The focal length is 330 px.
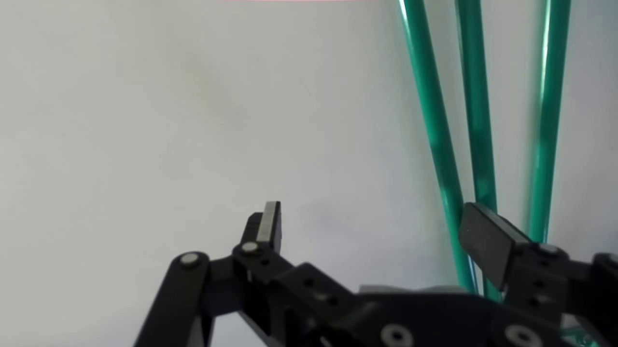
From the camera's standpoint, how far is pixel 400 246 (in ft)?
0.617

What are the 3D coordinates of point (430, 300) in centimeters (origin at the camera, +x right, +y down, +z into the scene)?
(3.1, 3.1, 8.1)

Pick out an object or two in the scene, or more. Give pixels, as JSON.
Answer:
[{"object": "hangers", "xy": [480, 134]}]

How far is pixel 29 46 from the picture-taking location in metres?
0.142

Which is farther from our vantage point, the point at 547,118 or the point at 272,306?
the point at 547,118

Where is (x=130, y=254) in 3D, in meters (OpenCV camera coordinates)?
(-0.098, 0.046, 0.186)

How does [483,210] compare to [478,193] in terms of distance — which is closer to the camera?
[483,210]

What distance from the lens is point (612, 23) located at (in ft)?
0.466

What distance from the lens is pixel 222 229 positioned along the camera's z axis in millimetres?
181

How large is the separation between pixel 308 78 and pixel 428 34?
53 millimetres

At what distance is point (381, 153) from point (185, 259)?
103mm

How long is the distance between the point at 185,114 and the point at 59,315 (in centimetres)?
15.7

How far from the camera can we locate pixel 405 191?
0.174 m

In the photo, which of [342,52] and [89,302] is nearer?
[342,52]

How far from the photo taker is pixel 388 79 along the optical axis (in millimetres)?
150

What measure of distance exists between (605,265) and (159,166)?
179 millimetres

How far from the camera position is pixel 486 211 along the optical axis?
5.63 inches

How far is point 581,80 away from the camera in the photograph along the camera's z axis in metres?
0.152
